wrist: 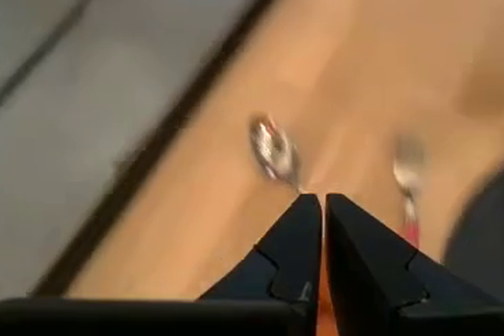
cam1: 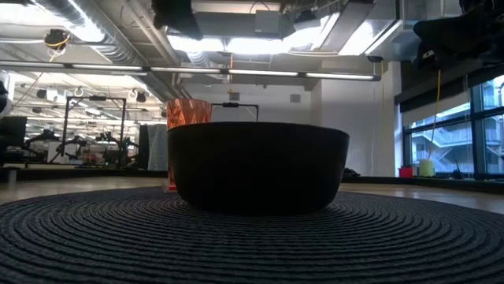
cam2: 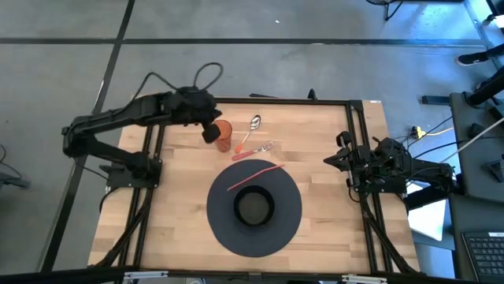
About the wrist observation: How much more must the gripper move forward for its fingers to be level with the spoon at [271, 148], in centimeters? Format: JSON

{"value_cm": 31.9}

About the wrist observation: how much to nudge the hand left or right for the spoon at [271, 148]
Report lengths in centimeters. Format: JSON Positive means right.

{"right_cm": -0.9}

